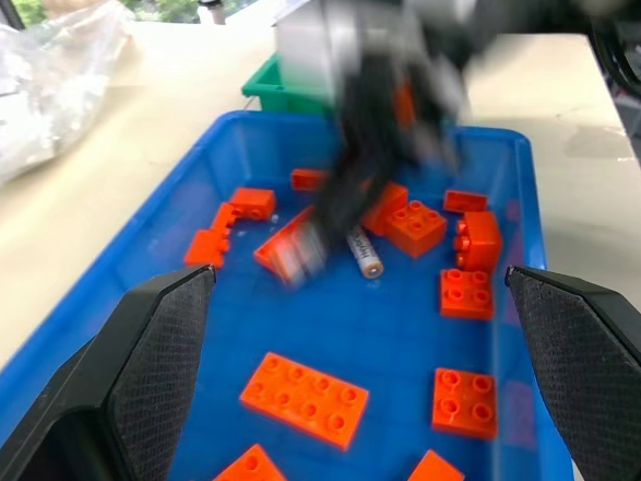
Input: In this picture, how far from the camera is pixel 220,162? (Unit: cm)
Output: 33.2cm
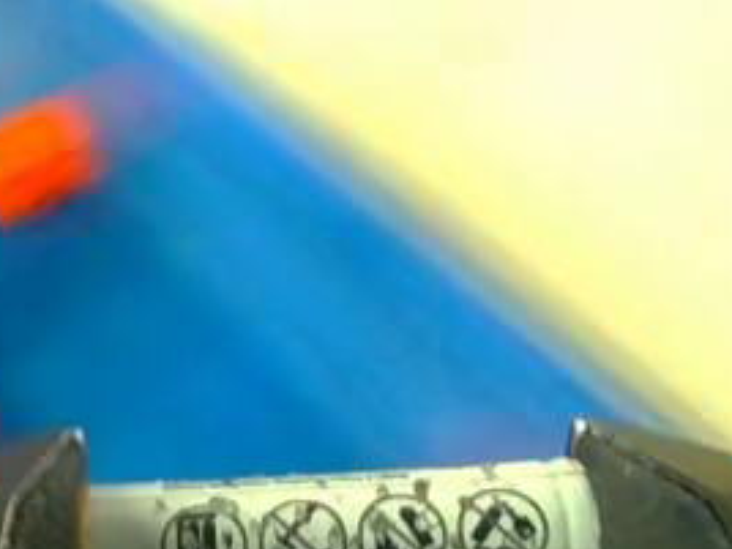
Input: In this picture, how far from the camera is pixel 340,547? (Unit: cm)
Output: 9.7cm
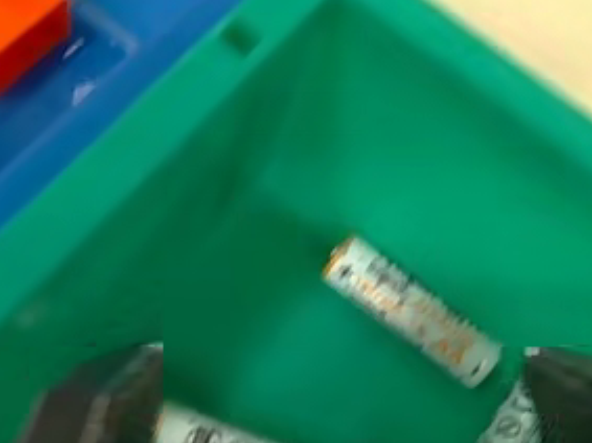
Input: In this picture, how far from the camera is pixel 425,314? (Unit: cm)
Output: 21.8cm
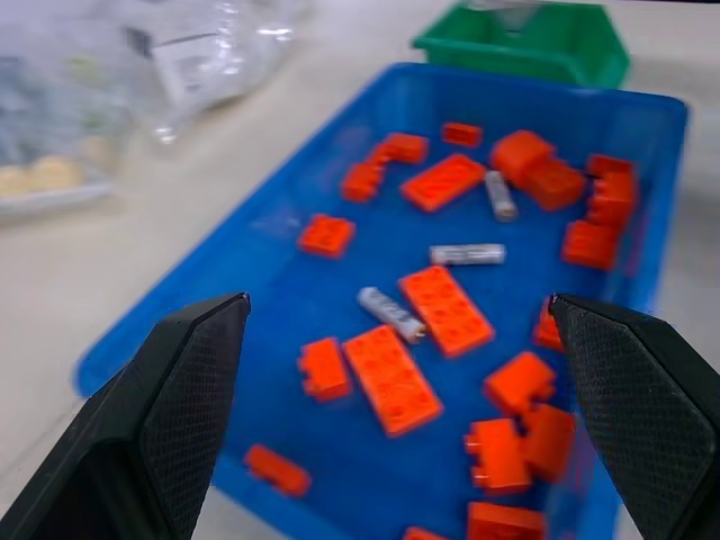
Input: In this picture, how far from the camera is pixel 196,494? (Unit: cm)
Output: 7.0cm
